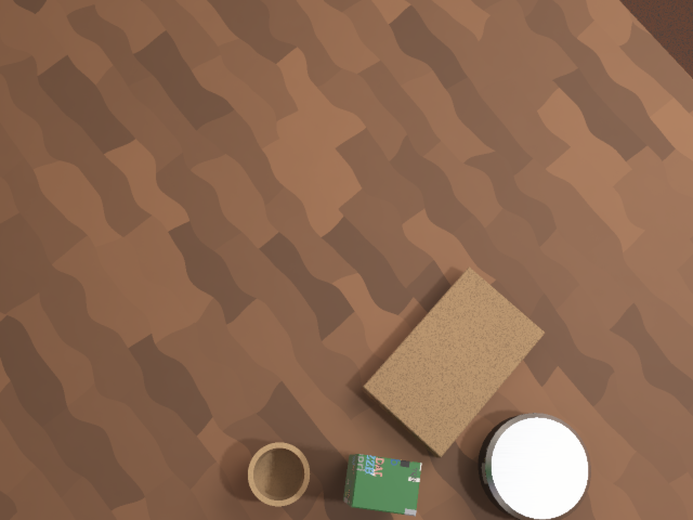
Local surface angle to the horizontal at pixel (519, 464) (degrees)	0
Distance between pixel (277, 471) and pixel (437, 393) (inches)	6
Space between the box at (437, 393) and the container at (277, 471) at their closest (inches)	3
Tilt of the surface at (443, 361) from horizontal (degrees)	0
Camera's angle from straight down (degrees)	14
